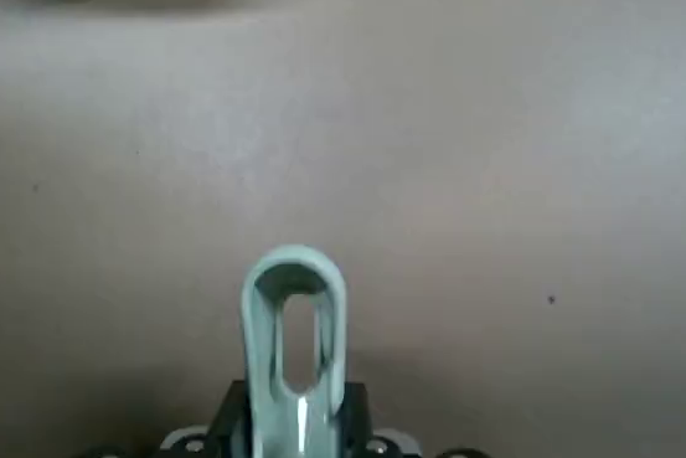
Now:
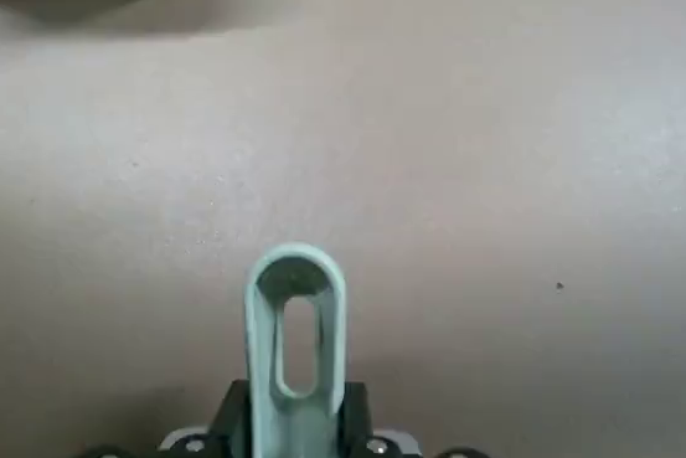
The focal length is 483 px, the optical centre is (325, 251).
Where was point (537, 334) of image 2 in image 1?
[530, 338]
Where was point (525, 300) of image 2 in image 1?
[520, 304]
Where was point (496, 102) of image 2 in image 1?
[509, 97]
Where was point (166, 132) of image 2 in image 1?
[169, 116]
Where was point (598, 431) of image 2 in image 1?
[581, 435]
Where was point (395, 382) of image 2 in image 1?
[385, 378]
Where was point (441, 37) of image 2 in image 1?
[455, 24]
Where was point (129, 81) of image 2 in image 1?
[133, 60]
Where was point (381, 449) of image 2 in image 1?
on the gripper
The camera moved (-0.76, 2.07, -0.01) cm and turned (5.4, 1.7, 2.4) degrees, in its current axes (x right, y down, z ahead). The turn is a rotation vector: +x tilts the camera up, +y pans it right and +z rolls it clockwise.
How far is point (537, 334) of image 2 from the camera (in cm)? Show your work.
Same point in image 1: (530, 338)
Lens distortion: small
Without the rotation = (530, 338) rotated by (-5.4, -1.7, -2.4) degrees = (522, 376)
Parallax in y = 376 - 334 = 42 px
Pixels from centre = 376 - 251 = 125 px
Depth = (focal length * move down - pixels from centre * move ahead) / parallax = (483 * 2.07 - 125 * (-0.01)) / 42 = (999.81 - (-1.25)) / 42 = 1001.06 / 42 = 23.8 cm
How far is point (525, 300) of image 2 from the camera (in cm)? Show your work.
Same point in image 1: (520, 304)
Lens distortion: small
Without the rotation = (520, 304) rotated by (-5.4, -1.7, -2.4) degrees = (509, 342)
Parallax in y = 342 - 300 = 42 px
Pixels from centre = 342 - 251 = 91 px
Depth = (focal length * move down - pixels from centre * move ahead) / parallax = (483 * 2.07 - 91 * (-0.01)) / 42 = (999.81 - (-0.91)) / 42 = 1000.72 / 42 = 23.8 cm
